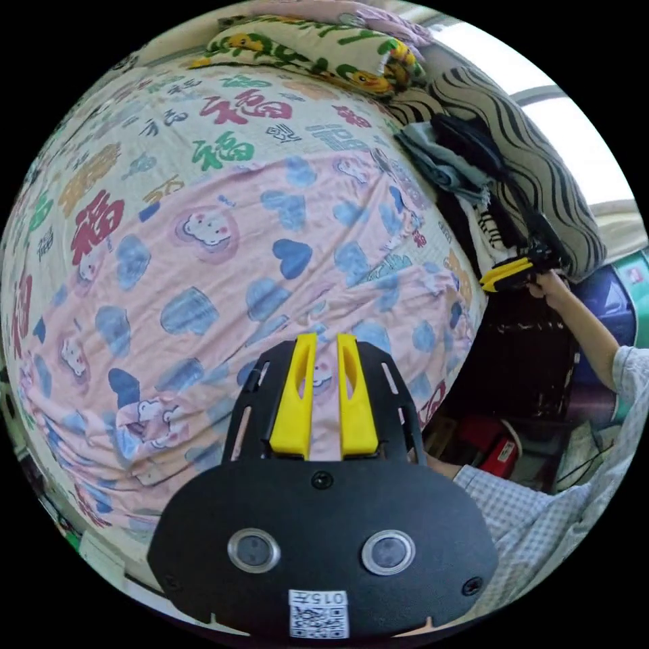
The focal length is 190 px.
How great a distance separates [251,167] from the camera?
7.62 inches

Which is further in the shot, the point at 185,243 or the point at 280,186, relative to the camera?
the point at 280,186

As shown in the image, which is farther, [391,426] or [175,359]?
[175,359]

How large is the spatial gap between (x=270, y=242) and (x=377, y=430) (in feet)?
0.723

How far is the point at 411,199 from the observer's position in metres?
0.334

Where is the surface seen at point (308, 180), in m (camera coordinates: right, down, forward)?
(-0.027, -0.226, 0.230)

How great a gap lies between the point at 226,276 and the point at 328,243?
0.135 metres

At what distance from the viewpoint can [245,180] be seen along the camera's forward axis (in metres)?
0.192

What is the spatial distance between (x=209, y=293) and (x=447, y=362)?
43.4cm

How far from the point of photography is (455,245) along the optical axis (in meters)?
0.405

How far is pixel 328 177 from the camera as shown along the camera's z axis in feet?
0.803

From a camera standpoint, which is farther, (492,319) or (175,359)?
(492,319)

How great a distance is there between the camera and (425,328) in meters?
0.319

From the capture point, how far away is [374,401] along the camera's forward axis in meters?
0.076

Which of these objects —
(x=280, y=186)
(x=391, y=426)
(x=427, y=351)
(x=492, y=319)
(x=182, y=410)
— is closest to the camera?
(x=391, y=426)

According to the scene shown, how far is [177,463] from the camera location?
0.494 ft

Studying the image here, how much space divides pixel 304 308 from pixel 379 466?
0.622ft

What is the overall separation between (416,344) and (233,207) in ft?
1.123

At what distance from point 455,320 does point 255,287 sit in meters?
0.414

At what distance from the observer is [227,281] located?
0.617ft

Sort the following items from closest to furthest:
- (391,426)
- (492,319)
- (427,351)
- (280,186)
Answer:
(391,426)
(280,186)
(427,351)
(492,319)

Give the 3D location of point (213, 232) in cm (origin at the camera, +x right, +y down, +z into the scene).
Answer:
(-13.1, -11.5, 18.0)

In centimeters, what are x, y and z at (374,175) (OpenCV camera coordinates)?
(9.3, -30.5, 29.0)
